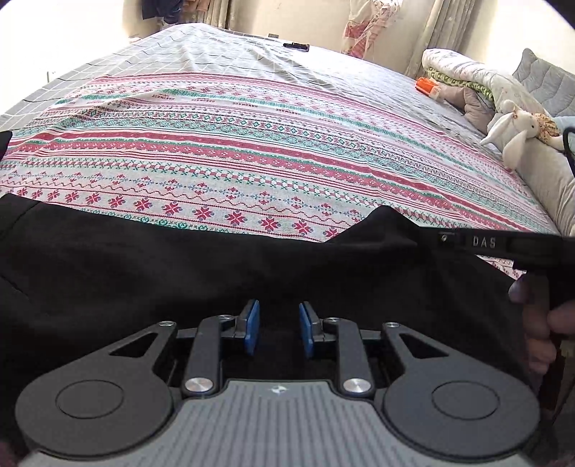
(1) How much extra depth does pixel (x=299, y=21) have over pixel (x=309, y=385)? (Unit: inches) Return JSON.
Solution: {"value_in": 63.9}
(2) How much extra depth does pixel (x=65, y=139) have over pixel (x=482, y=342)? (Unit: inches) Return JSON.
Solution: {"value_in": 3.5}
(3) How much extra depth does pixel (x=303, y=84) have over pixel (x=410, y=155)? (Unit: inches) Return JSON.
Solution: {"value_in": 5.3}
